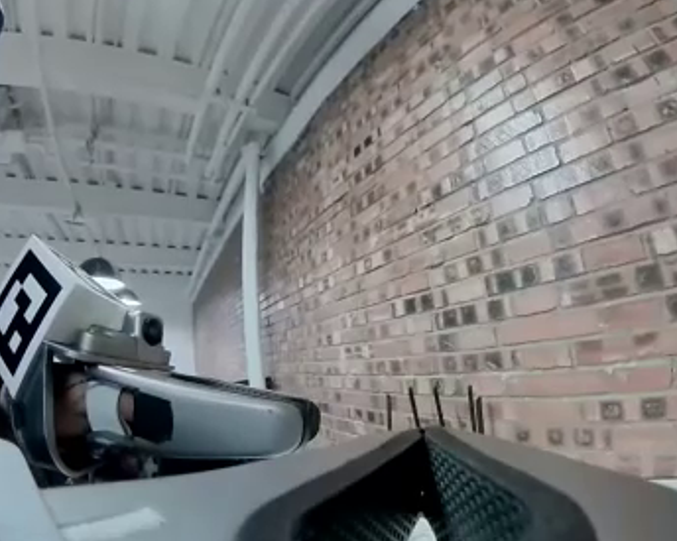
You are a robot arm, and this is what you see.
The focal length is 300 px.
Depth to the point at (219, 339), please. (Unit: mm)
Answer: approximately 3409mm
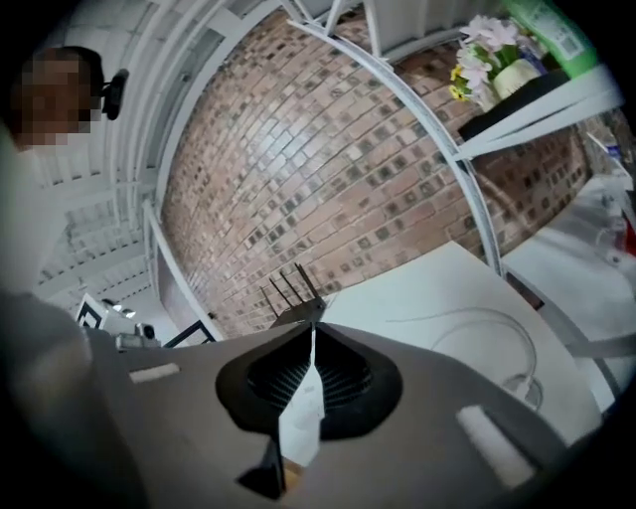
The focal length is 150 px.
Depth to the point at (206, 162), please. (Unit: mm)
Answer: approximately 770mm
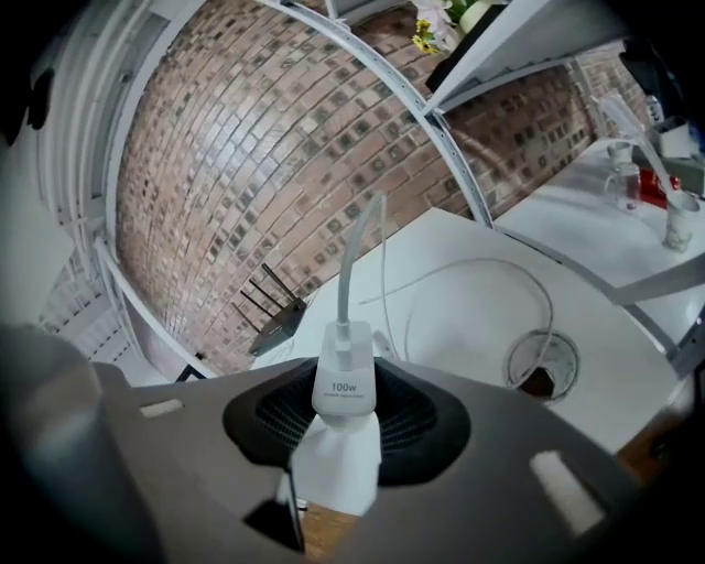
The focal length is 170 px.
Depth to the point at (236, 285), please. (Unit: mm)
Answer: approximately 730mm
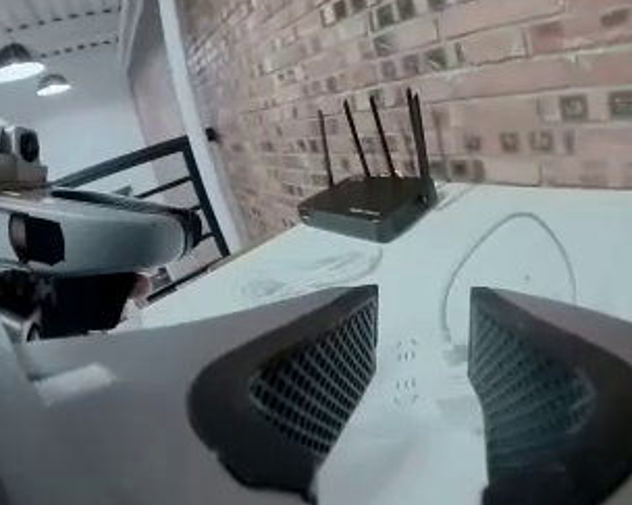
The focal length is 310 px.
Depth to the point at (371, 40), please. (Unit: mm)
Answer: approximately 591mm
